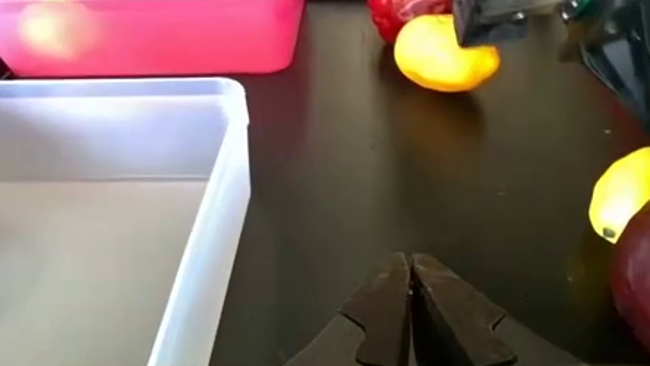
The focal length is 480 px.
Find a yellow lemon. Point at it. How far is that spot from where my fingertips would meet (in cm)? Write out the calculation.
Where the fingertips would meet: at (413, 278), depth ≈ 11.0 cm
Yellow lemon: at (448, 68), depth ≈ 33.5 cm
Forward = object depth - fingertip depth = 33.5 - 11.0 = 22.5 cm
Right of the fingertips ≈ 4.6 cm
Down from the fingertips ≈ -10.9 cm
Straight-line distance = √(forward² + right² + down²) = √(22.5² + 4.6² + (-10.9)²) = 25.4 cm
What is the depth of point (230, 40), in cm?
36.8
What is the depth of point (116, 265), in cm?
24.7
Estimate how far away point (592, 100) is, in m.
0.358
